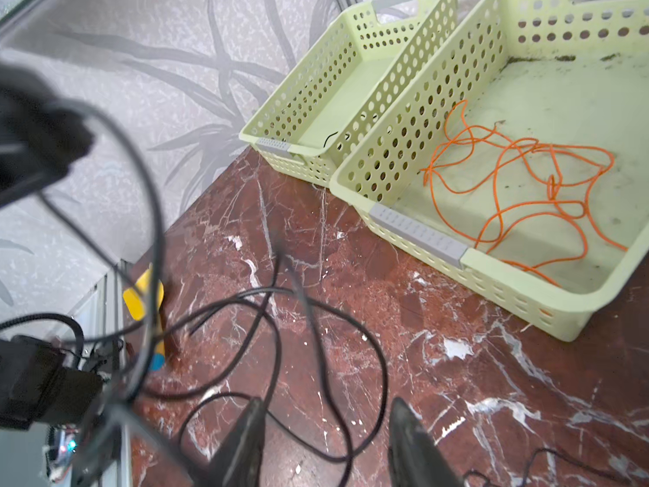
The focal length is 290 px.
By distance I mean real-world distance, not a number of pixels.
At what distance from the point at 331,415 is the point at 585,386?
18.0 centimetres

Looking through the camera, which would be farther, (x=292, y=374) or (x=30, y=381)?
(x=30, y=381)

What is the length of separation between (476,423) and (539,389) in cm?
4.6

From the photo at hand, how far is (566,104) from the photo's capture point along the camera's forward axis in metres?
0.286

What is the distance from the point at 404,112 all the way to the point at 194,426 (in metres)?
0.381

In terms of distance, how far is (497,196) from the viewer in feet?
0.897

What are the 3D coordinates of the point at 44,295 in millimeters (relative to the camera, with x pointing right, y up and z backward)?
(-586, -101, -607)

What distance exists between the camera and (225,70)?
59.8cm

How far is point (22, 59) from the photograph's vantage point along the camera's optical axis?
17.80 inches

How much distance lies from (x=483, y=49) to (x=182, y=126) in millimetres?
544

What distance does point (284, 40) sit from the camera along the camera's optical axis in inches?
24.74

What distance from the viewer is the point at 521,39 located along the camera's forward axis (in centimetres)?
33.6

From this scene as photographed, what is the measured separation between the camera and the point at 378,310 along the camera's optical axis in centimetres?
27.9

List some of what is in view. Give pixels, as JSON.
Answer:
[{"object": "thin orange cable", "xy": [497, 179]}]

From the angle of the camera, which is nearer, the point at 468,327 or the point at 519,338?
the point at 519,338

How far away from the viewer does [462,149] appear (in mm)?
324

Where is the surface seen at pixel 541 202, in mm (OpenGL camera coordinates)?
(184, 32, -250)

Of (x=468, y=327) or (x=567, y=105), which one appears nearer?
(x=468, y=327)
